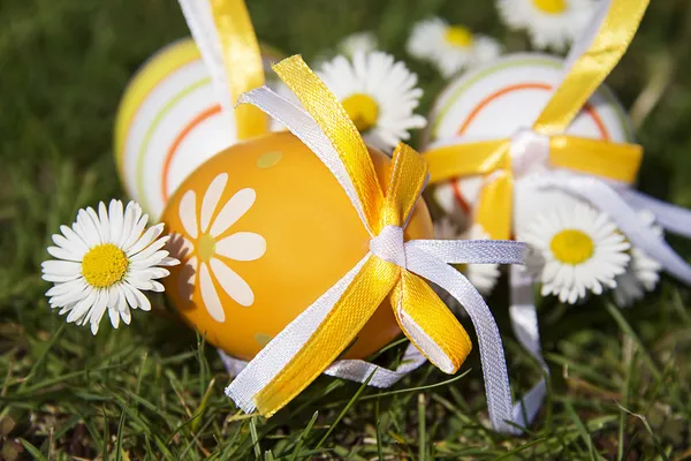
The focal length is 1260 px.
What's the camera depth reading for the striped easter egg seen at <508, 113> in millimetres? Format: JSON
Answer:
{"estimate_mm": 256}
Straight-line distance, the striped easter egg seen at <508, 113> to the ribbon bow around egg seen at <378, 267> in millimetres? Format: JSON
Answer:
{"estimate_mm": 56}
Before the grasp: does the ribbon bow around egg seen at <378, 267> fit within a 30 mm grip aperture? Format: JSON
Answer:
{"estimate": false}
